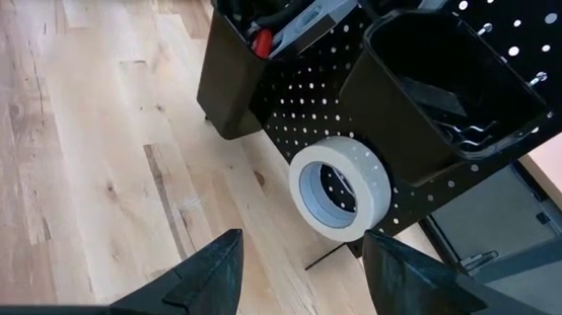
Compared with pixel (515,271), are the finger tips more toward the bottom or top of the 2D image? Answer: top
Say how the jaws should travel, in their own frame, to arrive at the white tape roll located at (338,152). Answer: right 5.4 cm; down 3.0 cm; forward 22.4 cm
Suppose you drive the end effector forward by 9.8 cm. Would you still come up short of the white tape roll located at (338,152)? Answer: yes
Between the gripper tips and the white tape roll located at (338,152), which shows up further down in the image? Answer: the gripper tips
